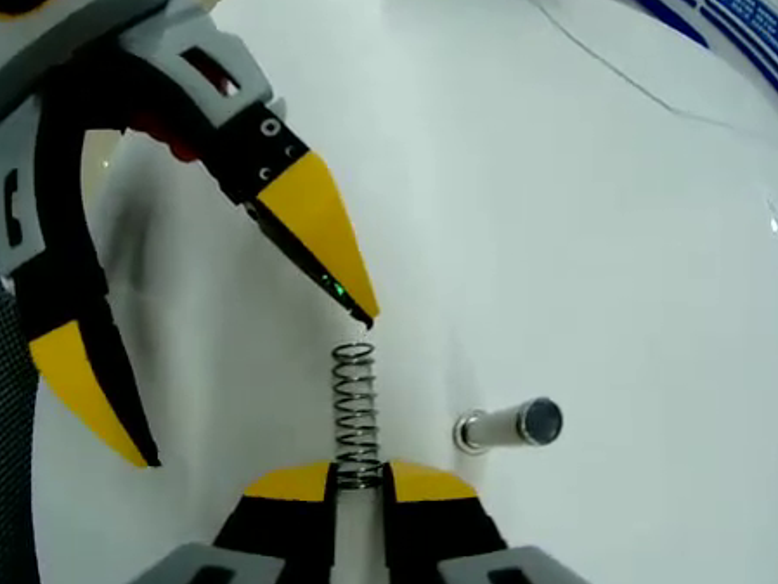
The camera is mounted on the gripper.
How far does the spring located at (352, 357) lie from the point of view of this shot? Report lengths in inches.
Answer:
About 5 in.
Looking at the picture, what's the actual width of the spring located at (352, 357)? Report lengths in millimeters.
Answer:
roughly 15 mm
